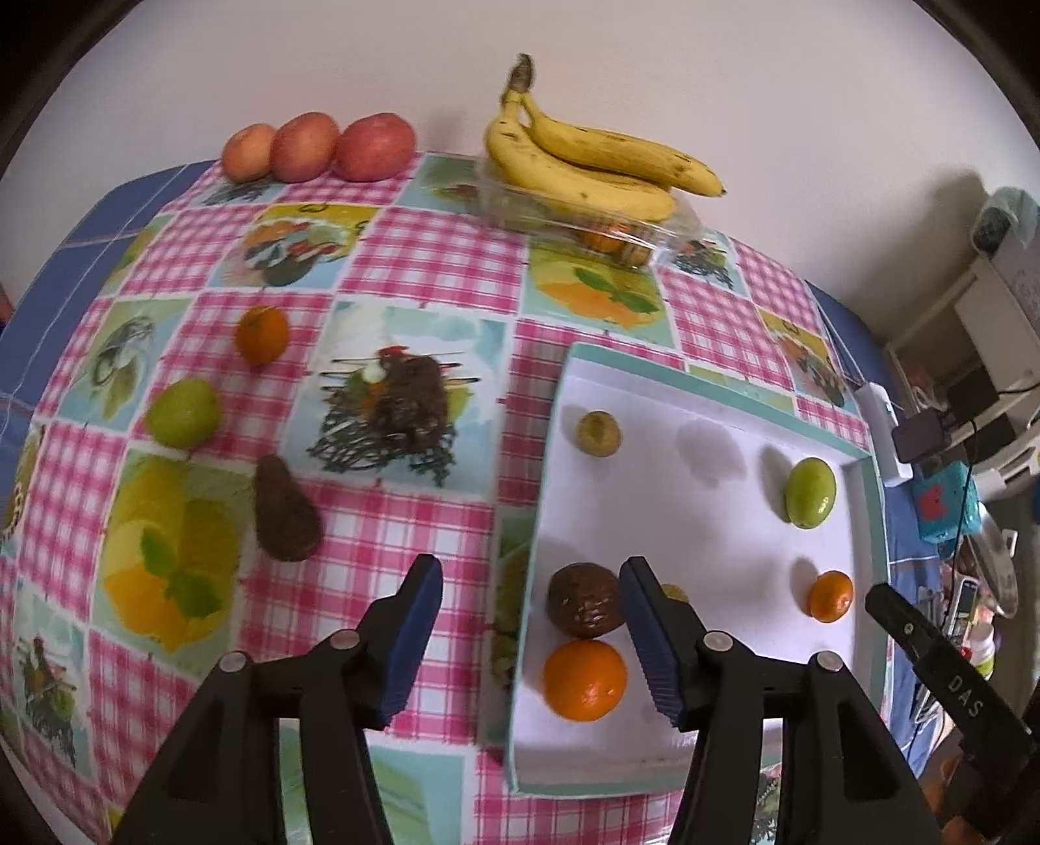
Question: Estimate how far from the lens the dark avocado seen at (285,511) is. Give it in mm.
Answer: 150

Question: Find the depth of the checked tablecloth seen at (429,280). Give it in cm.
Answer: 24.4

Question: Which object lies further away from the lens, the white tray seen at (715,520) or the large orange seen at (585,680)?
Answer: white tray

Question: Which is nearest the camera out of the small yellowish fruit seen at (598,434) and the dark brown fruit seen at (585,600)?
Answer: dark brown fruit

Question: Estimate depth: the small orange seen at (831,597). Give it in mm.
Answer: 193

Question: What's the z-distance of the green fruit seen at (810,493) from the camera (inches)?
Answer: 8.4

